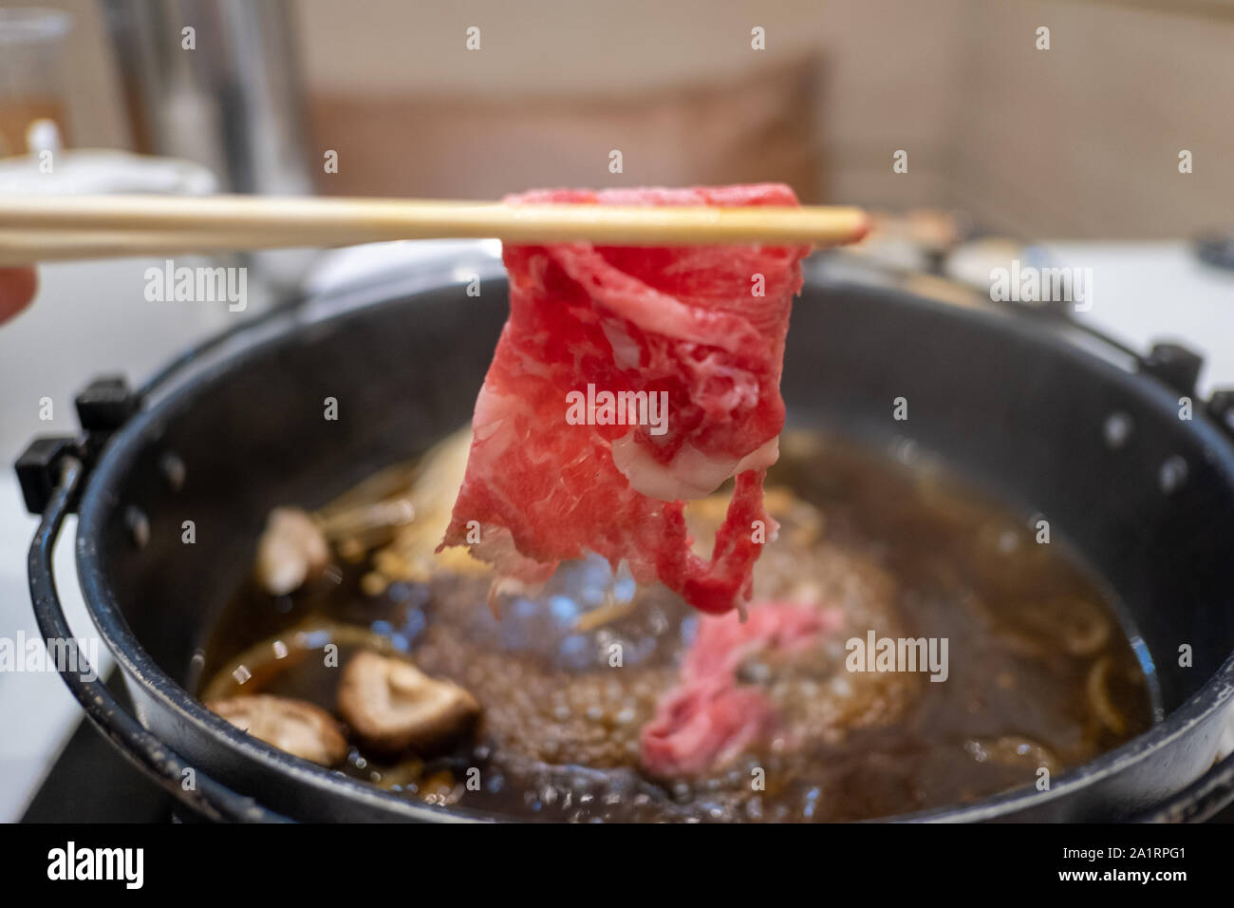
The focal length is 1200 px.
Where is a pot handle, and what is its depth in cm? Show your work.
Position in the image: (102, 697)
Edge pixels: (36, 531), (206, 818)
Size in pixels = √((206 - 36)² + (818 - 531)²) = 334 px
Real size ≈ 7.5 cm
Distance = focal length · real size / size in pixels = 1200 · 7.5 / 334 = 26.9 cm
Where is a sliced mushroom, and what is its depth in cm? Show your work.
Position in the image: (401, 706)
Edge pixels: (338, 687), (470, 724)
Size in pixels = √((470 - 338)² + (724 - 687)²) = 137 px
Real size ≈ 4.0 cm
Distance = focal length · real size / size in pixels = 1200 · 4.0 / 137 = 35.0 cm
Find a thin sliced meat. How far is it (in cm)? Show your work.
Position in the image: (657, 358)
Edge pixels: (538, 580), (719, 188)
Size in pixels = √((719 - 538)² + (580 - 188)²) = 432 px
Real size ≈ 10.8 cm
Distance = focal length · real size / size in pixels = 1200 · 10.8 / 432 = 30.0 cm
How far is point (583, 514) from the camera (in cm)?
31.4
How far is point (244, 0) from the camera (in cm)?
52.0
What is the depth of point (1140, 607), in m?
0.40
